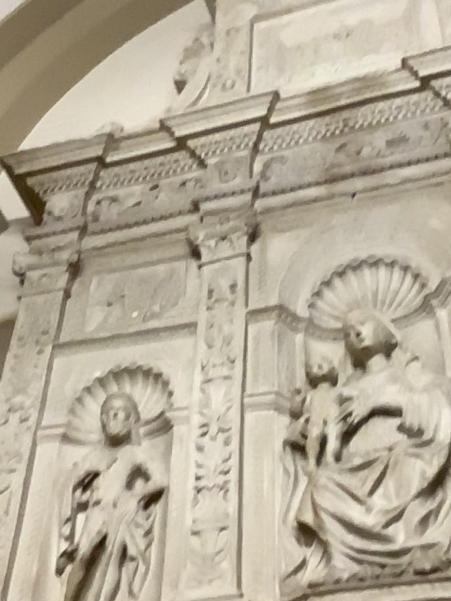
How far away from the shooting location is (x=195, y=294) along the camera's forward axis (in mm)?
3015

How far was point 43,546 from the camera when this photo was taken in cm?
255

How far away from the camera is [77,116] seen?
4.13m

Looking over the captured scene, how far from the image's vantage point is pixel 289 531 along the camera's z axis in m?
2.35

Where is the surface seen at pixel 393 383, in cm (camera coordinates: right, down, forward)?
(41, 20, 257)

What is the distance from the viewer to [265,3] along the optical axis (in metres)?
3.85

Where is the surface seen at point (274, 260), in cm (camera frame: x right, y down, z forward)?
(14, -12, 303)

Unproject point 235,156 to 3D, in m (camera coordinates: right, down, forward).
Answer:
(0.03, -0.46, 3.35)

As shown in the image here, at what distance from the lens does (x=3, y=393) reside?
2.90 m

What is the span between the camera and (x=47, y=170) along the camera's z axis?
3590 millimetres

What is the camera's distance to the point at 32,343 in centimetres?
304

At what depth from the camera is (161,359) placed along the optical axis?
2.88 m
